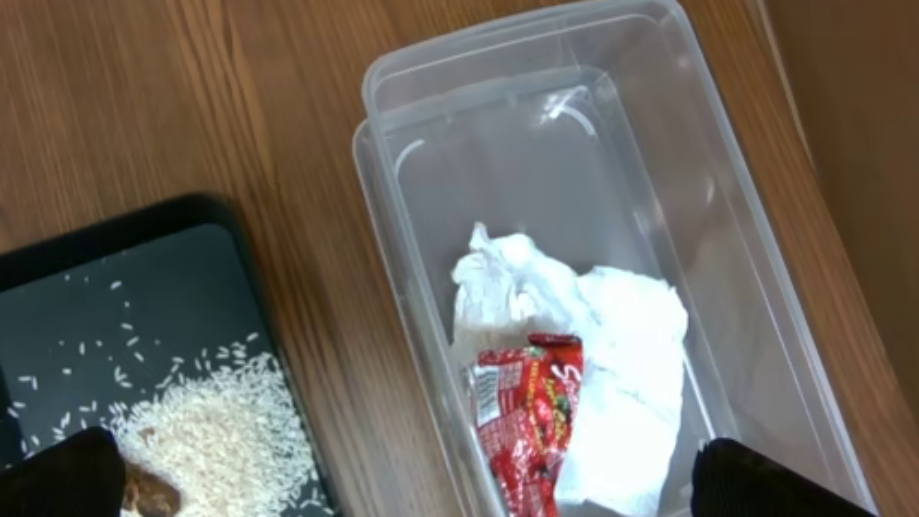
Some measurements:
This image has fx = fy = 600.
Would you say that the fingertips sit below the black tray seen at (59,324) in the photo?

Yes

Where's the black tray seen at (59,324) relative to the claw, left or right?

Left

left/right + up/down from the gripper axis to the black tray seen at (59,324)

Left by 20.8 centimeters, then down by 12.0 centimeters

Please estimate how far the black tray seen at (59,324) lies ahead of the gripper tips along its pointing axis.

22.4 centimeters

